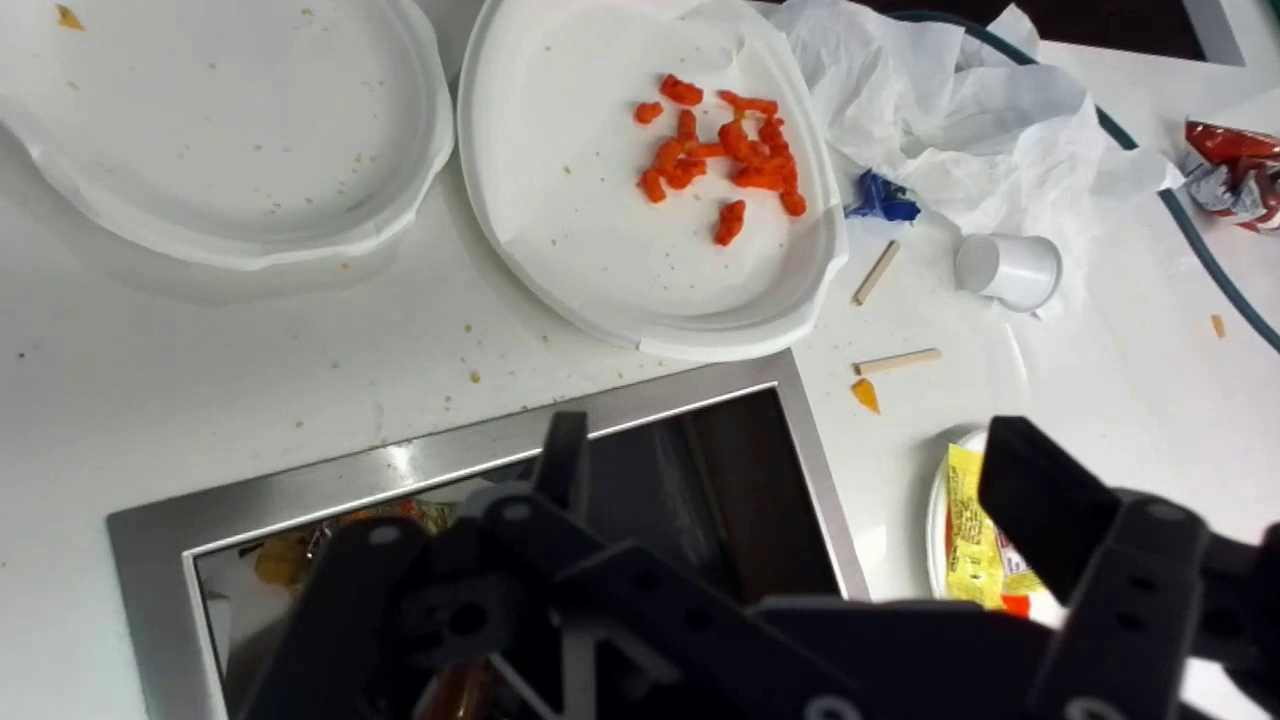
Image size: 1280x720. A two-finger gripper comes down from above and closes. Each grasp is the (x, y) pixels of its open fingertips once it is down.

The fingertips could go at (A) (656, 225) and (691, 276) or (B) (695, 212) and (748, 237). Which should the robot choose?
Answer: B

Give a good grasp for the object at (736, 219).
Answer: [[697, 215], [747, 242]]

